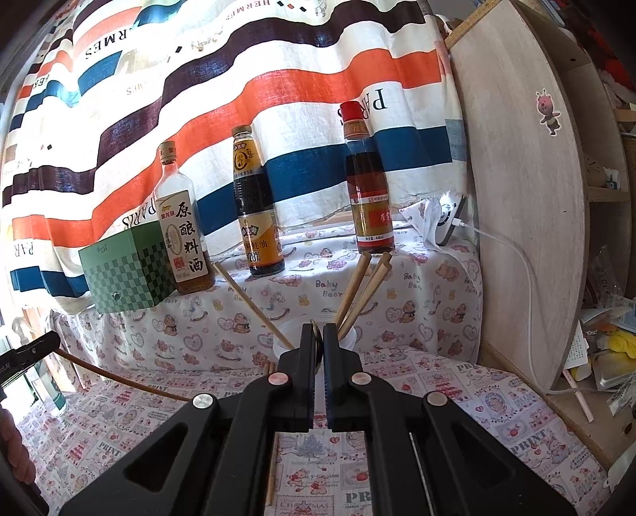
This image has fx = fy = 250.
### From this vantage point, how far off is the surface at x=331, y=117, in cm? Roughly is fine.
35

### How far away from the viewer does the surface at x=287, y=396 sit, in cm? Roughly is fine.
7

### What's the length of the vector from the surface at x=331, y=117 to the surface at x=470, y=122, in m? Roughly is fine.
0.23

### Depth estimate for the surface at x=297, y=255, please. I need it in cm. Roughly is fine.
44

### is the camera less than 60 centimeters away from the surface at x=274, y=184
yes

